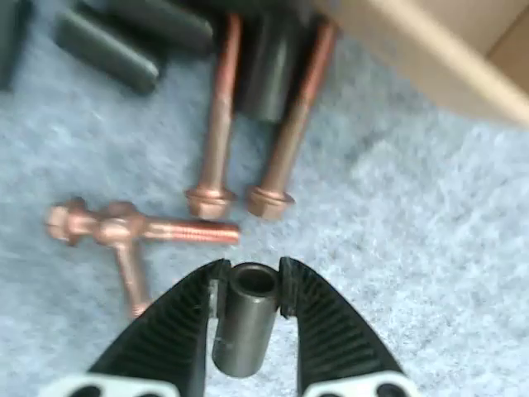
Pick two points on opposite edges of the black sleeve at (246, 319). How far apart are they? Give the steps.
Physical size ~ 1.8 cm
Edge pixels: (217, 315), (272, 324)
Size in the image = sqrt((272 - 217)**2 + (324 - 315)**2) = 56 px
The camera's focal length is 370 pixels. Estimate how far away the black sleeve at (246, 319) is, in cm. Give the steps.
Depth = focal length * physical size / size in the image = 370 * 1.8 / 56 = 11.9 cm
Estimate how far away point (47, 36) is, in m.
0.14
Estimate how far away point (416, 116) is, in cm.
14.6
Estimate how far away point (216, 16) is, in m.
0.12
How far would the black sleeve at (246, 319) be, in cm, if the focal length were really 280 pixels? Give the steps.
Depth = focal length * physical size / size in the image = 280 * 1.8 / 56 = 9.0 cm
